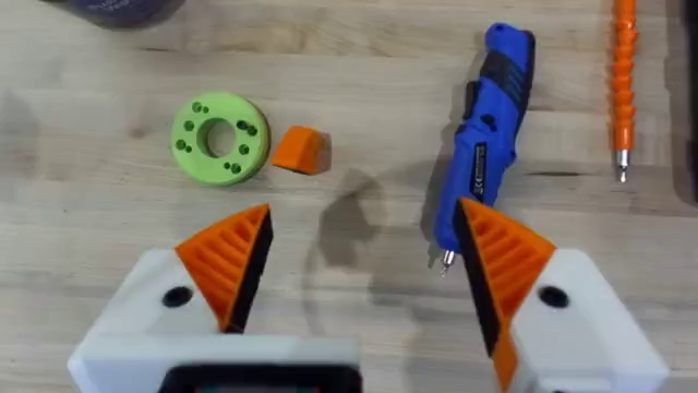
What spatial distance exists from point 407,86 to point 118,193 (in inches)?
11.97

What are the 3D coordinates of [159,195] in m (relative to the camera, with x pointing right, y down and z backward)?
(-0.192, 0.005, -0.395)

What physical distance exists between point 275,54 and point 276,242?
184mm

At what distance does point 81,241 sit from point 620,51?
1.782ft

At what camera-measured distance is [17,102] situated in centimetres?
40.6

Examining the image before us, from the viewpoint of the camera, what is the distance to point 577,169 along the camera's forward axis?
370mm

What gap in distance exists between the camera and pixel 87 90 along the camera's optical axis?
40.1cm

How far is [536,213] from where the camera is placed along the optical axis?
14.65 inches

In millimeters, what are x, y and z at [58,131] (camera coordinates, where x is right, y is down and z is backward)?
(-298, -60, -403)

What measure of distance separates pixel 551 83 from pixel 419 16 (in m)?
0.14

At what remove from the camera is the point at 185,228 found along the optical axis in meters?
0.39

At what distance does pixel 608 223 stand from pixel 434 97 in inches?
7.77

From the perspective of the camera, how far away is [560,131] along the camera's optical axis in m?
0.37

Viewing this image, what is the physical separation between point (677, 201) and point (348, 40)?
0.34 metres

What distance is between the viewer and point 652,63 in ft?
1.21

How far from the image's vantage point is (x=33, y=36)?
406mm

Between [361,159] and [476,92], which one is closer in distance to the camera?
[476,92]

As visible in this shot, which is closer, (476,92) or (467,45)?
(476,92)

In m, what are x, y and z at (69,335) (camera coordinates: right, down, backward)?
(-0.285, 0.145, -0.400)

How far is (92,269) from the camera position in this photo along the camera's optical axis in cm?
39.9
